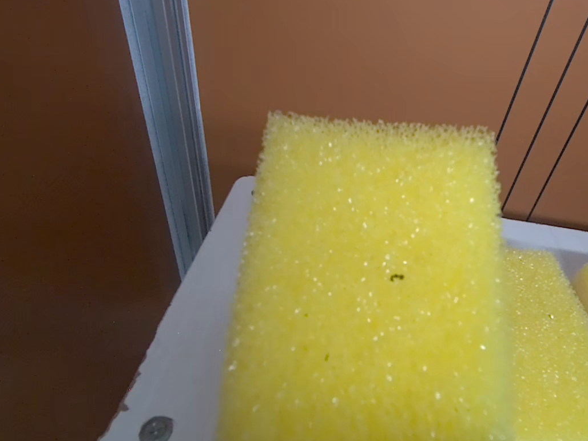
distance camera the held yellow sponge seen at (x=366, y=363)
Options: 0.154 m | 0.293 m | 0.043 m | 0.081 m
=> 0.081 m
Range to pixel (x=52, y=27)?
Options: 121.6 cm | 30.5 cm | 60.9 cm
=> 30.5 cm
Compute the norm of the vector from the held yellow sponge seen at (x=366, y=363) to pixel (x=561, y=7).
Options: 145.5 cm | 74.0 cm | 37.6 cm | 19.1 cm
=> 37.6 cm
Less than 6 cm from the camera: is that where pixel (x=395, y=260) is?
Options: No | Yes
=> No
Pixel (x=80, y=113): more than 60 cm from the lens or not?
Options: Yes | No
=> No
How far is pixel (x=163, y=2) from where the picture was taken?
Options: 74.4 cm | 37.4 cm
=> 37.4 cm
